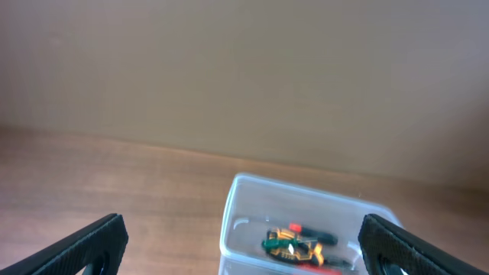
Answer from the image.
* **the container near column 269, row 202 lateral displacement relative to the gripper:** right: 4.7 cm
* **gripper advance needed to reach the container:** 31.8 cm
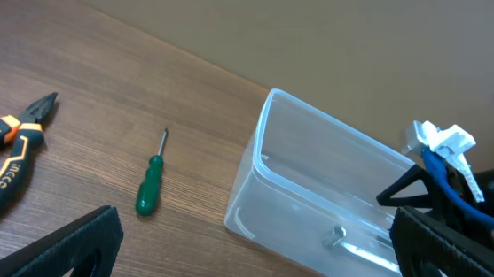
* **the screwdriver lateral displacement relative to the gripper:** left: 10.4 cm
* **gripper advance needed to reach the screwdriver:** 14.1 cm
